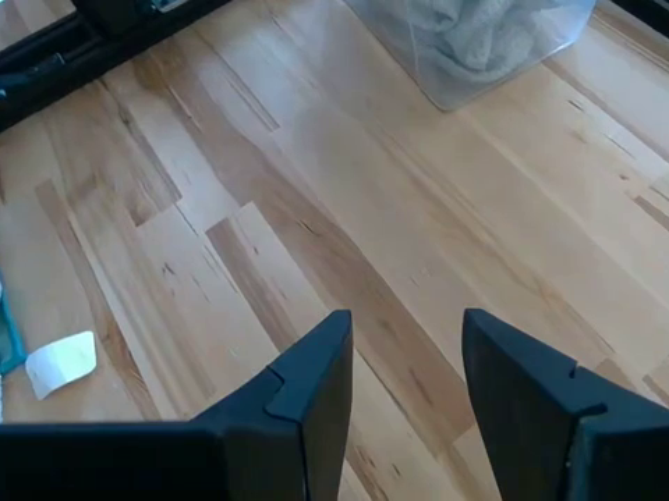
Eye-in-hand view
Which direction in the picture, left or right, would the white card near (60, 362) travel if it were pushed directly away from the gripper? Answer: Left.
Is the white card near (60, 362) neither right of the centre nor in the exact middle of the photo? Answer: Yes.
